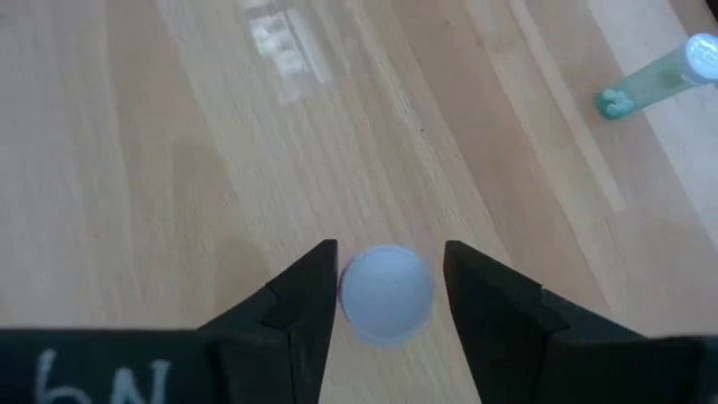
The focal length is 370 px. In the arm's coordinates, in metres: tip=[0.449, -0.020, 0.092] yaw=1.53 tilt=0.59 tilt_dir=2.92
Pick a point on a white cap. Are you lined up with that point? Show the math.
White cap: pixel (385, 287)
Going straight down, the gripper lands at: (393, 262)
Gap right in the image ≈ -0.005 m
Gap up in the image ≈ -0.007 m
Image right, in the arm's axes = (cos(yaw), sin(yaw)) = (cos(1.53), sin(1.53)) = (0.041, 0.999)
Image up, in the arm's axes = (-sin(yaw), cos(yaw)) = (-0.999, 0.041)
Move = gap right * image right + gap up * image up = -0.005 * (0.041, 0.999) + (-0.007) * (-0.999, 0.041) = (0.007, -0.005) m
New position = tip + move = (0.449, -0.020) + (0.007, -0.005) = (0.456, -0.025) m
Distance to move = sqrt(0.007^2 + (-0.005)^2) = 0.009 m
Lined up (within 0.02 m)? 0.009 < 0.02, so yes
